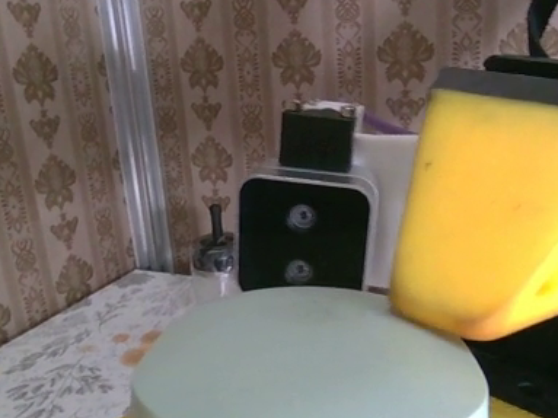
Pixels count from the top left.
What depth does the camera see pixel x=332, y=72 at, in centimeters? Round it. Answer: approx. 71 cm
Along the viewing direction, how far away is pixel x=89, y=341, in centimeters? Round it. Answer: approx. 65 cm
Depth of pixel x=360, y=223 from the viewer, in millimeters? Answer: approx. 166 mm
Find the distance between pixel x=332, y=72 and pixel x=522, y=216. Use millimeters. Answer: approx. 667 mm
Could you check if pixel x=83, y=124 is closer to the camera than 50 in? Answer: yep
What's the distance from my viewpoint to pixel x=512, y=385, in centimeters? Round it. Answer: approx. 14 cm
